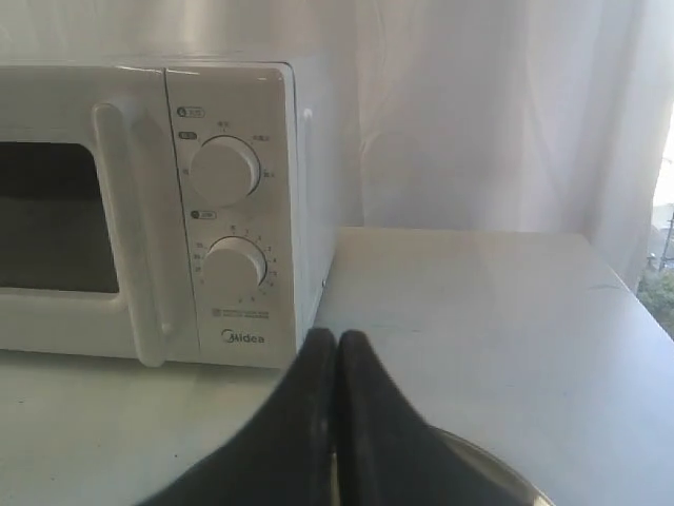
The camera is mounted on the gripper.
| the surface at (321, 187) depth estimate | 53.7 cm |
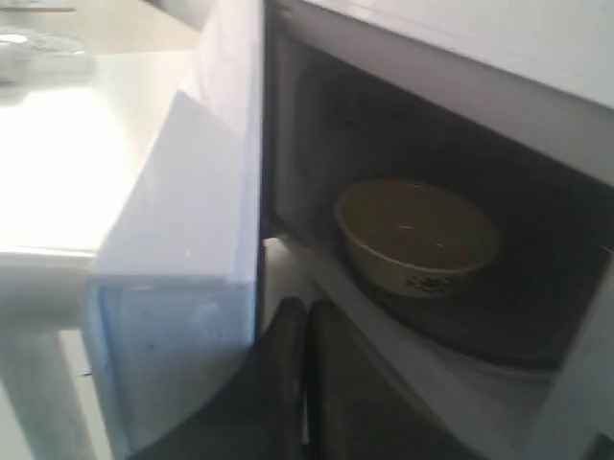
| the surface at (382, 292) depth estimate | 33.9 cm |
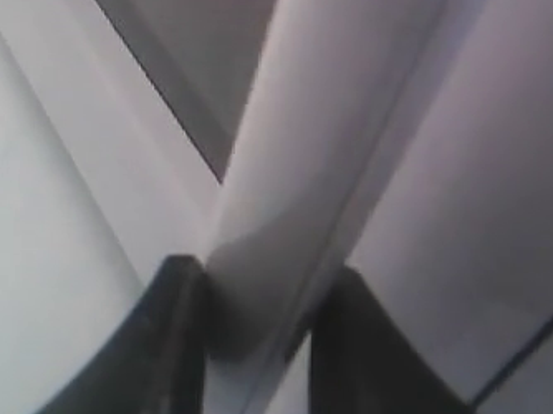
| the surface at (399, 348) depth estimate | 9.5 cm |
